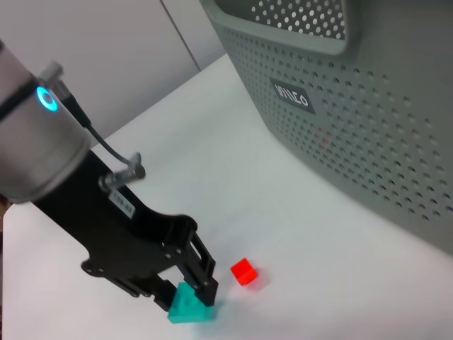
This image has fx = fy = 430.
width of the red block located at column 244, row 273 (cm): 1.5
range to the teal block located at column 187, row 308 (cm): 31.5
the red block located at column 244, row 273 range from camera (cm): 33.0
